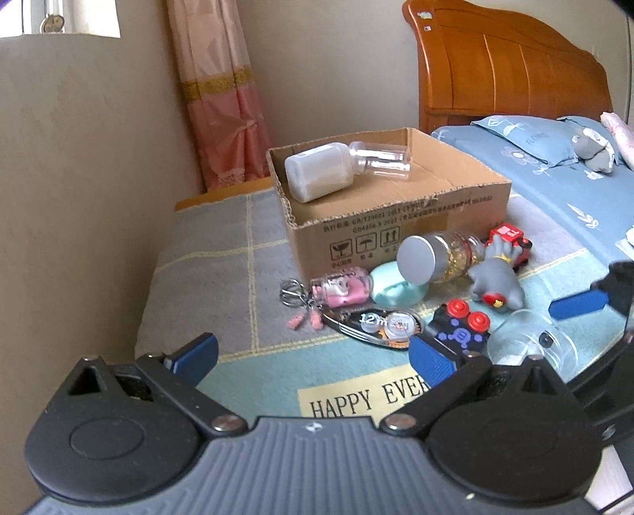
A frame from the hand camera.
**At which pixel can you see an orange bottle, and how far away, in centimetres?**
No orange bottle in view, so I can't say.

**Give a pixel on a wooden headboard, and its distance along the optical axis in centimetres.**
(511,63), 91cm

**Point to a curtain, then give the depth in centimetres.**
(226,99), 75cm

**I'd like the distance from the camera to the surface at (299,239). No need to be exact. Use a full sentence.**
The image puts the surface at (299,239) at a depth of 24cm.

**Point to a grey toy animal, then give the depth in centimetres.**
(495,277), 22cm

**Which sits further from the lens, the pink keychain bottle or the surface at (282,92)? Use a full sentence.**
In this photo, of the surface at (282,92) and the pink keychain bottle, the more distant one is the surface at (282,92).

